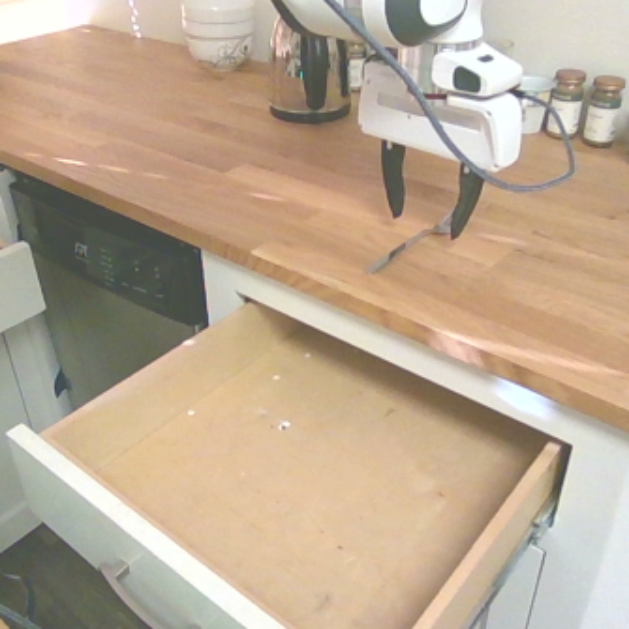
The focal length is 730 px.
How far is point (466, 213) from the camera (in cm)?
82.1
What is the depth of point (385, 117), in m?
0.834
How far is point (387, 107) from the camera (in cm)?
82.7
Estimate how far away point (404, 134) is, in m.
0.823
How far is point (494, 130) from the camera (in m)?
0.731
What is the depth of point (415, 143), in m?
0.817
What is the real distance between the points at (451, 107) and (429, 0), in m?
0.147
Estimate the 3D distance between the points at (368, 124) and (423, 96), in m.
0.101
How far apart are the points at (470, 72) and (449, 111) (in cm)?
6.1
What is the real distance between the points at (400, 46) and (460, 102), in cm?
10.5
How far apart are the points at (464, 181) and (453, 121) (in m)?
0.067
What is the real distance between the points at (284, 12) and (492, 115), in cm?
22.9
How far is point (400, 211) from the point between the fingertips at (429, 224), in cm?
4.1
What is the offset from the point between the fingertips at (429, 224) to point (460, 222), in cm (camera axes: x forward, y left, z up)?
-4.9, -2.7, -0.2
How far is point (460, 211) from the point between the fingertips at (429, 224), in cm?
6.3
